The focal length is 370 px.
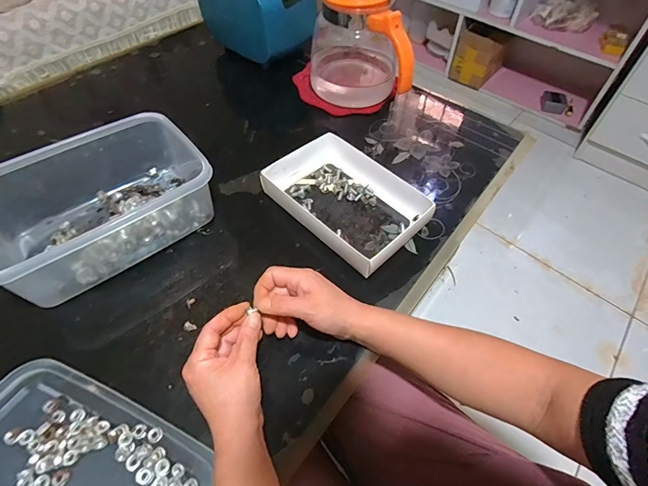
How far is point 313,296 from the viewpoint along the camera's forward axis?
1.210 ft

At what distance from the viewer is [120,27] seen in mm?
1085

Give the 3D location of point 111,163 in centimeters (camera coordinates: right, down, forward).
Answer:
(-30.4, -11.6, 55.4)

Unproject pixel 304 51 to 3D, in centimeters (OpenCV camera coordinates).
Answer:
(-3.7, -38.1, 72.1)

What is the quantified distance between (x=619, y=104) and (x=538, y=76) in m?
0.547

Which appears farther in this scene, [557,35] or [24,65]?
[557,35]

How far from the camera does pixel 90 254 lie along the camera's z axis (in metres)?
0.464

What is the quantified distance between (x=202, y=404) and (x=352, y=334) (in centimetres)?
14.7

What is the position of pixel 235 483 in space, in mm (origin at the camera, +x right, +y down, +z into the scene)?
(-67, 186, 303)

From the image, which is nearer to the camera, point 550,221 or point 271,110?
point 271,110

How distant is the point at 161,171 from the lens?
550 millimetres

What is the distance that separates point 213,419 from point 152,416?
0.080 m

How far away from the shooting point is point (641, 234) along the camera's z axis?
1.128 meters

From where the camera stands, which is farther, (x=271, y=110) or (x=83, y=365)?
(x=271, y=110)

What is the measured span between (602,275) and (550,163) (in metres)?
0.461

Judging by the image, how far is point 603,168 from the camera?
1.249 m

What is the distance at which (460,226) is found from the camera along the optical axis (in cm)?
51.1

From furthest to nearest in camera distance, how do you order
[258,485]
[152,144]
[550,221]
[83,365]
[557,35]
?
[557,35] > [550,221] > [152,144] > [83,365] > [258,485]

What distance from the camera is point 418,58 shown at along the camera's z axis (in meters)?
1.629

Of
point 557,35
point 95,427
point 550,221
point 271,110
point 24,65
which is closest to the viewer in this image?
point 95,427

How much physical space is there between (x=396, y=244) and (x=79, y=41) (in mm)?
1096

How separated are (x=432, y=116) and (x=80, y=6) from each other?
99.5 cm

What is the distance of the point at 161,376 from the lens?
0.397 m
